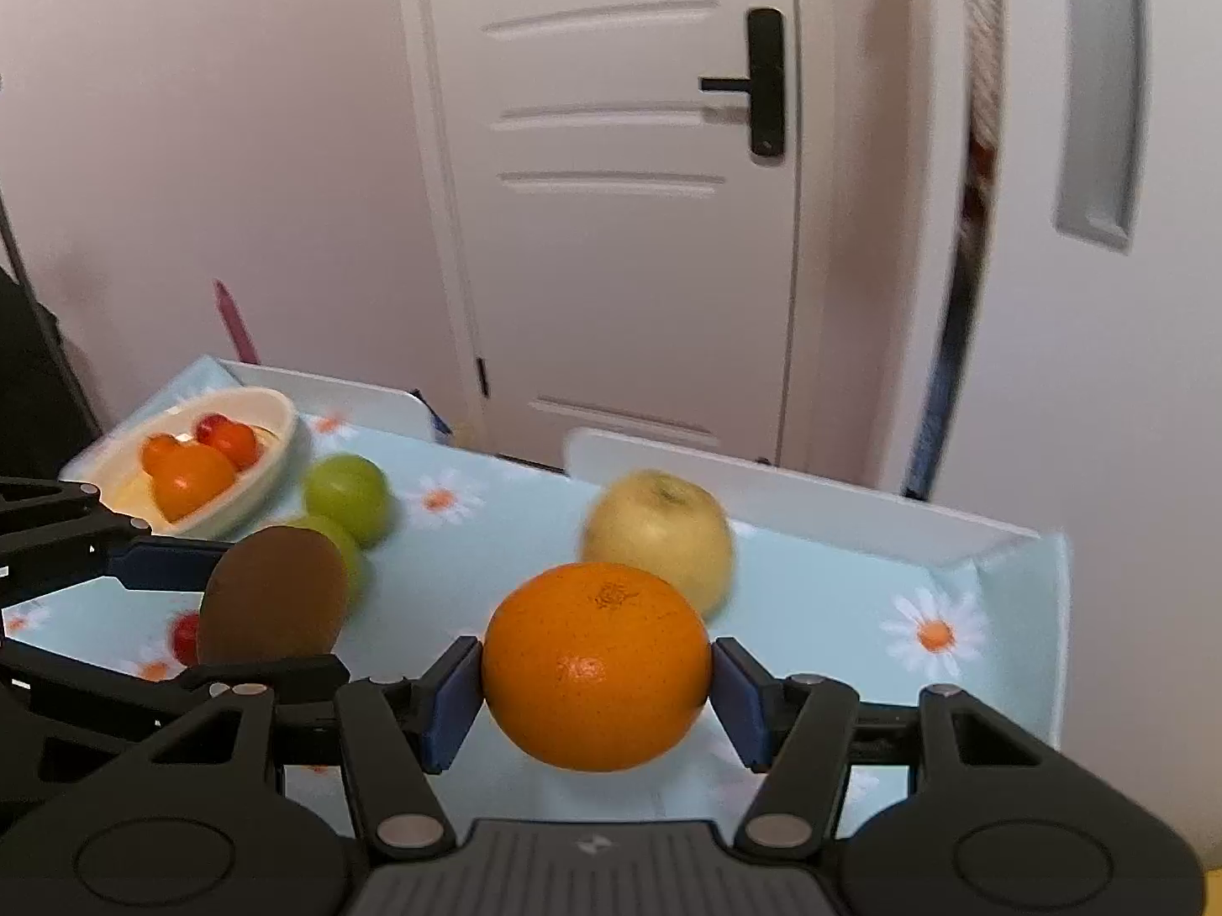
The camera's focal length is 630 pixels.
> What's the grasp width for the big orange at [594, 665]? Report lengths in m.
0.048 m
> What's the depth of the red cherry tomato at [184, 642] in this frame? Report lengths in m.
0.268 m
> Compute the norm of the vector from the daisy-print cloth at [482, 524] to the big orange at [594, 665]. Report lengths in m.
0.246 m
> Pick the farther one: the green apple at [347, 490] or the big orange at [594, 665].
the green apple
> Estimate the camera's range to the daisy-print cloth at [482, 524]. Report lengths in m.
0.355 m
